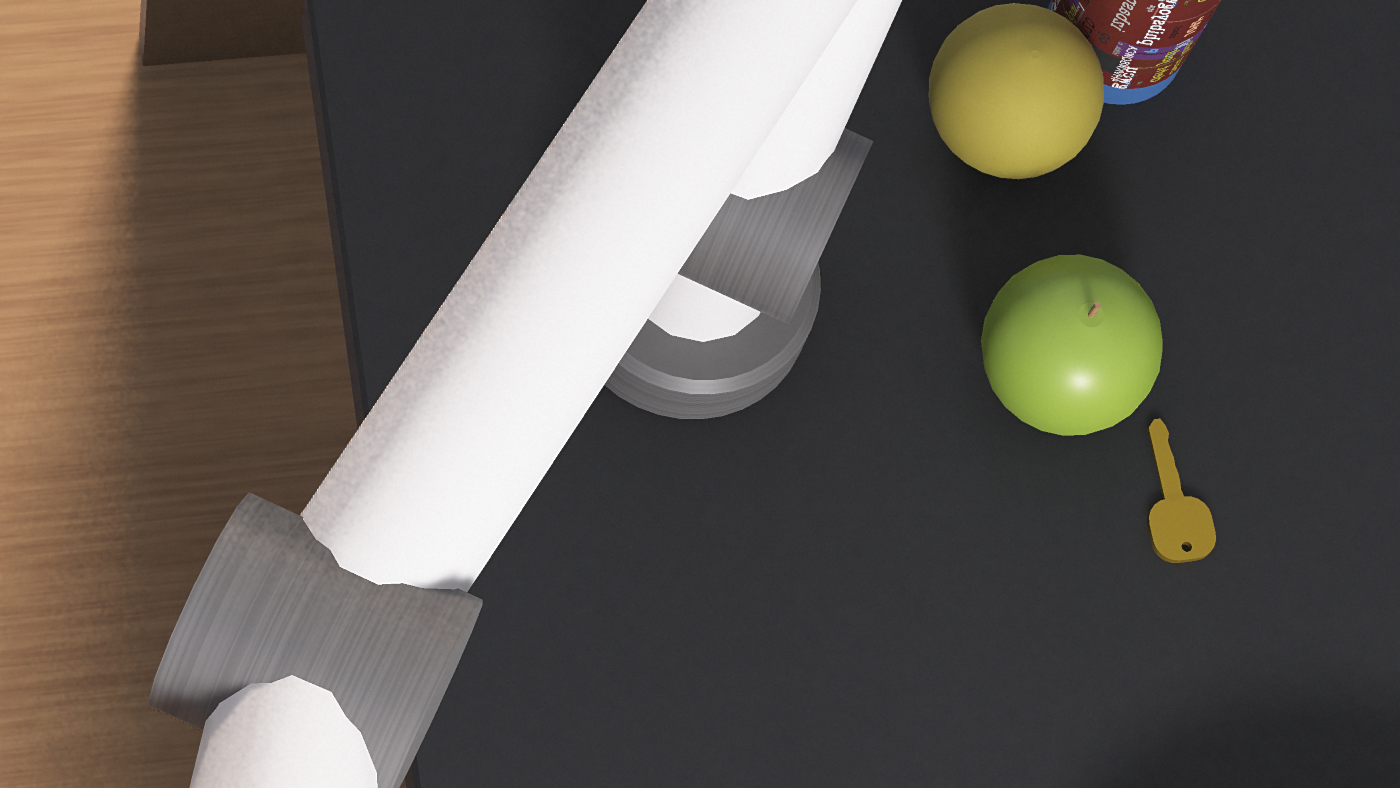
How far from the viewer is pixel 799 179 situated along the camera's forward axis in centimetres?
145.2

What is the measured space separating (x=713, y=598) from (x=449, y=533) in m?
0.320

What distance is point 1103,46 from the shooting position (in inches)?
63.40

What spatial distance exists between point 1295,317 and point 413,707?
527 millimetres

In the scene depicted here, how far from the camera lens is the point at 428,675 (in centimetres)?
122.5

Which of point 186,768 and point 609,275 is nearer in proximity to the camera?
point 609,275

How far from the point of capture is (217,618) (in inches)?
48.19

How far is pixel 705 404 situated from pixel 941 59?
162 millimetres

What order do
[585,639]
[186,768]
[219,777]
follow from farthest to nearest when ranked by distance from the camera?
[186,768] > [585,639] > [219,777]

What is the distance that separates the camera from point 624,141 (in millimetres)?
1274

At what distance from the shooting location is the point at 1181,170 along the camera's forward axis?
1644 mm

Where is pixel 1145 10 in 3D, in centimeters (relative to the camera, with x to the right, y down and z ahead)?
(16.6, -14.3, 157.4)

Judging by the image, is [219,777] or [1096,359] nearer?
[219,777]

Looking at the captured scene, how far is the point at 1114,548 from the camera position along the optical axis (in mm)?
1586

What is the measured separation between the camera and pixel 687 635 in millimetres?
1549

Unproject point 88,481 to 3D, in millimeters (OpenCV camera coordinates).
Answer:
(-335, 48, 2315)

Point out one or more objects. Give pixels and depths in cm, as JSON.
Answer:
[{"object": "ball", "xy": [1016, 91], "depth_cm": 157.5}]

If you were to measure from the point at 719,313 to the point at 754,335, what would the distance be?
0.033m
